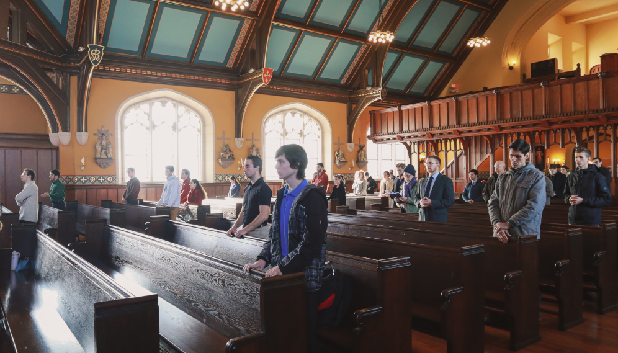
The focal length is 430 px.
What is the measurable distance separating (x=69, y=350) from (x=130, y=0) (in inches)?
376

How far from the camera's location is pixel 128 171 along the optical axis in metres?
9.27

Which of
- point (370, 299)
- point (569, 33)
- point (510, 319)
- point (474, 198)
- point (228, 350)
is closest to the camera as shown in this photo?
point (228, 350)

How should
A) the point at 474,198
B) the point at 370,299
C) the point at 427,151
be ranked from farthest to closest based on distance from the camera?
the point at 427,151 > the point at 474,198 > the point at 370,299

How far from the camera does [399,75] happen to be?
1555cm

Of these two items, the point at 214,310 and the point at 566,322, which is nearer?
the point at 214,310

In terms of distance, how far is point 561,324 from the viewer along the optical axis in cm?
355

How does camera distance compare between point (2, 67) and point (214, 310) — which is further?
point (2, 67)

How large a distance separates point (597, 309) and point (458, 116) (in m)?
9.42

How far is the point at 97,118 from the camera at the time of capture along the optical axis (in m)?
10.7

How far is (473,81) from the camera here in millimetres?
16141

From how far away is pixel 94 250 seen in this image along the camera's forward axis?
4711mm

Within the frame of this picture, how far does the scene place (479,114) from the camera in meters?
12.2

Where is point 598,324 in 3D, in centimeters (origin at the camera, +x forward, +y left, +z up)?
(367, -248, -127)

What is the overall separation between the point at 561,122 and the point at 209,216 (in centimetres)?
948

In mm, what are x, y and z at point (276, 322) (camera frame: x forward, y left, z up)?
(1904, 145, -649)

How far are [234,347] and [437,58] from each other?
15515mm

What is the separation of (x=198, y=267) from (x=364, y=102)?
12613mm

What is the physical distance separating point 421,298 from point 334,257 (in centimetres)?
85

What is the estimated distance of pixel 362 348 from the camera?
221cm

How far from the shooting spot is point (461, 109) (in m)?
12.7

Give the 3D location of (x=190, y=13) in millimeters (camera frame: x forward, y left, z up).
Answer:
(10766, 2988, 4088)
